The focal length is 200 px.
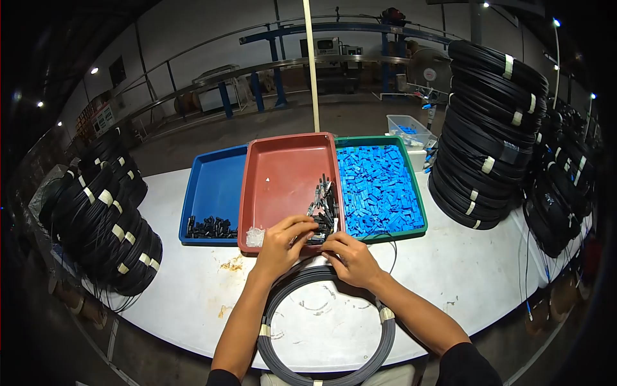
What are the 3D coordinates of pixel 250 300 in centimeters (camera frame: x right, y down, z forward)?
(-9.7, 18.2, 29.7)

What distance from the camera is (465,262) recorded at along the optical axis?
1.193ft

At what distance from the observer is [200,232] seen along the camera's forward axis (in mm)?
529

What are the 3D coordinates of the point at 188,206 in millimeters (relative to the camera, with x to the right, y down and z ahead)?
(-386, 38, 565)

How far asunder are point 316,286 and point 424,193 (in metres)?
0.45

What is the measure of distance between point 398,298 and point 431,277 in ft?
0.50

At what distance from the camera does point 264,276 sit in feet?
1.03

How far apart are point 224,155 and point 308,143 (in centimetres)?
30.0

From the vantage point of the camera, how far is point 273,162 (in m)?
0.62

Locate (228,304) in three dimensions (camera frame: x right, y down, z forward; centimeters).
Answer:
(-18.1, 25.2, 37.8)

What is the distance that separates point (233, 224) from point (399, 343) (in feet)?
1.72

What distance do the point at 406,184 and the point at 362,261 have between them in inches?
12.09

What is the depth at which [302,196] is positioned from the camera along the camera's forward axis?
548mm

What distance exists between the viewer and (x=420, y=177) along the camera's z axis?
61.8 centimetres

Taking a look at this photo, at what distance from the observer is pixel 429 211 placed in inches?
20.10

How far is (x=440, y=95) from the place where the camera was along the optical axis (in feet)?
1.93

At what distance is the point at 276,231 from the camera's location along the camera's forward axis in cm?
33.8

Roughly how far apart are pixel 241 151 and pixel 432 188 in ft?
2.09
